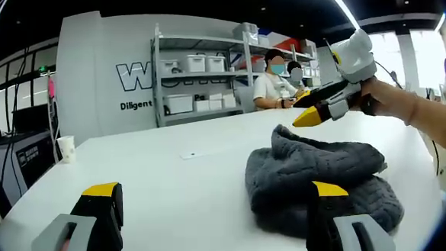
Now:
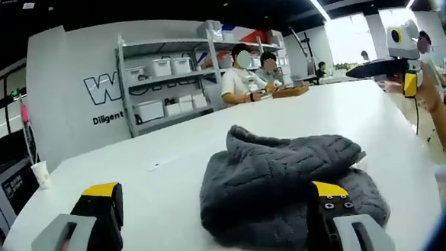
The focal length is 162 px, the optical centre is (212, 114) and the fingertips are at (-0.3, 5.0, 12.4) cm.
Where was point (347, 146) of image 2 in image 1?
[374, 154]
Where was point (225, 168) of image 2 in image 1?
[272, 161]
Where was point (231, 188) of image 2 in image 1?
[284, 176]
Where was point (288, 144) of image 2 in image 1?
[326, 147]
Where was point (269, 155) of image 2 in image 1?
[314, 151]
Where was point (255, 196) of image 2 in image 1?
[303, 185]
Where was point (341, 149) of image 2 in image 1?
[370, 156]
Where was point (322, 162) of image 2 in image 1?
[355, 164]
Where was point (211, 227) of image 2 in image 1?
[259, 212]
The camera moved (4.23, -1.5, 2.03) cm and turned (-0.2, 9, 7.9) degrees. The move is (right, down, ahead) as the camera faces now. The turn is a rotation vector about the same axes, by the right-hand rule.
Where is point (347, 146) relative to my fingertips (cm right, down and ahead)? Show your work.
Same point in image 1: (374, 154)
Lens distortion: too large to triangulate
Estimated depth ≈ 14.8 cm
Right of the camera ≈ 16.9 cm
Down from the camera ≈ 4.0 cm
Offset = (right, down, depth) − fingertips = (16.9, 4.0, 14.8) − (-0.3, 5.0, 12.4) = (17.2, -1.0, 2.4) cm
Between the fingers? no
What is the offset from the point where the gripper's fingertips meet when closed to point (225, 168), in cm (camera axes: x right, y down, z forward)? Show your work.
Same point in image 1: (272, 161)
Lens distortion: too large to triangulate
Estimated depth ≈ 20.1 cm
Right of the camera ≈ 1.6 cm
Down from the camera ≈ 7.1 cm
Offset = (right, down, depth) − fingertips = (1.6, 7.1, 20.1) − (-0.3, 5.0, 12.4) = (1.9, 2.1, 7.7) cm
Between the fingers? no
